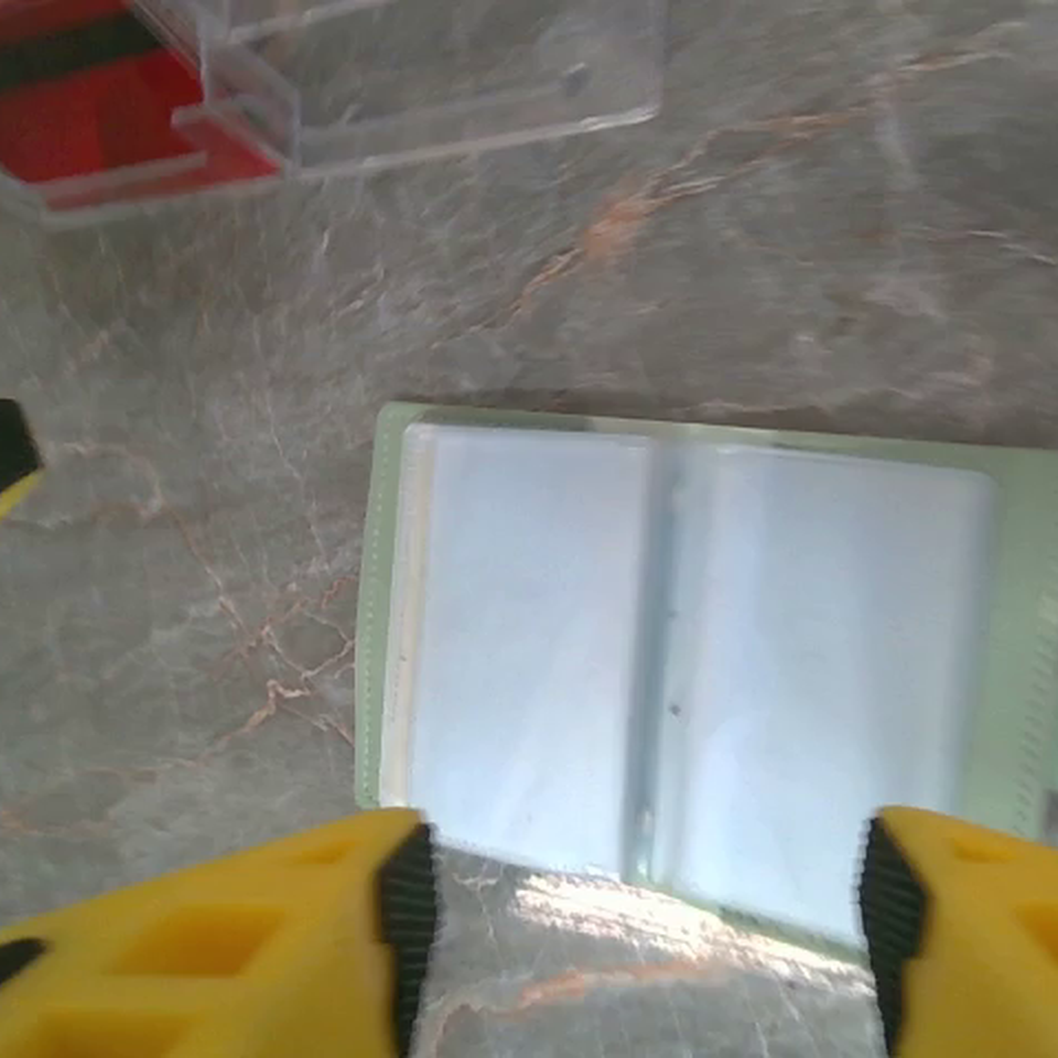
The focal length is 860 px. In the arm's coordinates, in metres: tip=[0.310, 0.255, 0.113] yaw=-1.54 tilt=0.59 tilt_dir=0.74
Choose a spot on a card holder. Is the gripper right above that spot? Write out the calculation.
Card holder: at (704, 684)
Spot straight below the gripper: (819, 688)
Error right in the image ≈ -0.024 m
Error up in the image ≈ -0.001 m
Image right, in the arm's axes = (cos(yaw), sin(yaw)) = (cos(-1.54), sin(-1.54)) = (0.031, -1.000)
Image up, in the arm's axes = (-sin(yaw), cos(yaw)) = (1.000, 0.031)
Move = error right × image right + error up × image up = -0.024 × (0.031, -1.000) + (-0.001) × (1.000, 0.031) = (-0.002, 0.024) m
New position = tip + move = (0.310, 0.255) + (-0.002, 0.024) = (0.308, 0.279) m
Distance to move = √((-0.002)² + 0.024²) = 0.024 m
Lined up (within 0.02 m)? 0.024 ≥ 0.02, so no
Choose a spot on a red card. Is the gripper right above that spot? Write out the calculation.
Red card: at (87, 111)
Spot straight below the gripper: (819, 688)
Error right in the image ≈ -0.175 m
Error up in the image ≈ 0.134 m
Image right, in the arm's axes = (cos(yaw), sin(yaw)) = (cos(-1.54), sin(-1.54)) = (0.031, -1.000)
Image up, in the arm's axes = (-sin(yaw), cos(yaw)) = (1.000, 0.031)
Move = error right × image right + error up × image up = -0.175 × (0.031, -1.000) + 0.134 × (1.000, 0.031) = (0.129, 0.179) m
New position = tip + move = (0.310, 0.255) + (0.129, 0.179) = (0.439, 0.434) m
Distance to move = √(0.129² + 0.179²) = 0.221 m
Lined up (within 0.02 m)? 0.221 ≥ 0.02, so no
